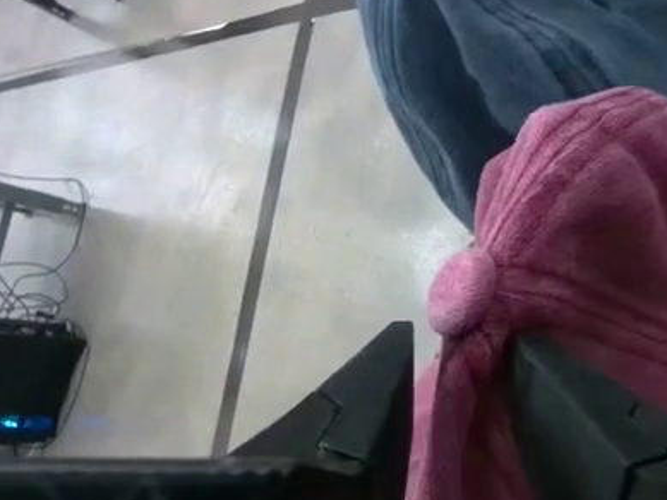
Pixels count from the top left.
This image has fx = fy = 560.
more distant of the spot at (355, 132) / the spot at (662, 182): the spot at (355, 132)
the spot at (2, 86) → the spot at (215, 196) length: 259 cm
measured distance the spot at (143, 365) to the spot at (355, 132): 126 cm
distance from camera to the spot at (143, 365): 229 cm
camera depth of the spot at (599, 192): 9 cm
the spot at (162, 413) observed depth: 214 cm
